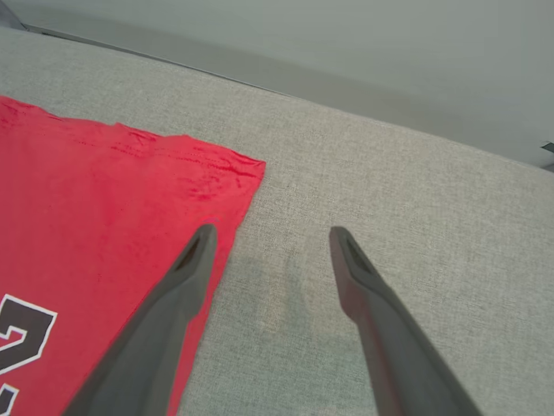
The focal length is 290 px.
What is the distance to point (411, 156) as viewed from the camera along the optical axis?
0.26 metres

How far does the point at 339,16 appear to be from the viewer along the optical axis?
354mm

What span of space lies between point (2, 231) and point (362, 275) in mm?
266

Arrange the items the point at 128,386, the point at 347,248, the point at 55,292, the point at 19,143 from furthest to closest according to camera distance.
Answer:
the point at 19,143 > the point at 55,292 > the point at 347,248 > the point at 128,386

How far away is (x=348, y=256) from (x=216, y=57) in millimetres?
499

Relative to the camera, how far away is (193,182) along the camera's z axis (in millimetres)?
225

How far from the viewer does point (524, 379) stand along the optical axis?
0.21 meters

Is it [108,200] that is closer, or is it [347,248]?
[347,248]

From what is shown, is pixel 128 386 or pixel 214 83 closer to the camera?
pixel 128 386

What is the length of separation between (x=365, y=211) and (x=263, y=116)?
0.12 meters

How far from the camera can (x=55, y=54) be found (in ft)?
0.87

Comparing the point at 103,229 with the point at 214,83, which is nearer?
the point at 103,229

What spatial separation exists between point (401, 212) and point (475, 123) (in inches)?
12.97

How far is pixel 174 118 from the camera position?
0.813ft

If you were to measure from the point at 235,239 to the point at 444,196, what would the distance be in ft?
0.59

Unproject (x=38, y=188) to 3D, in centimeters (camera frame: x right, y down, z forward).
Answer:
(-19.2, -1.6, 21.5)

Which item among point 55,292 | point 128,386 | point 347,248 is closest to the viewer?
point 128,386

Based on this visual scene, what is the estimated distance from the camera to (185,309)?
0.08 m

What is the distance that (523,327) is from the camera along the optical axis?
8.70 inches

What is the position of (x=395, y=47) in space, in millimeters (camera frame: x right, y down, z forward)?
(153, -208, 371)

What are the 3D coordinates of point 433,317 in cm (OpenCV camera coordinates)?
(11.6, 8.2, 21.6)

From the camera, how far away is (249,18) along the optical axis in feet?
1.29

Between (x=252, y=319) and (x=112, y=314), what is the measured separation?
0.327ft
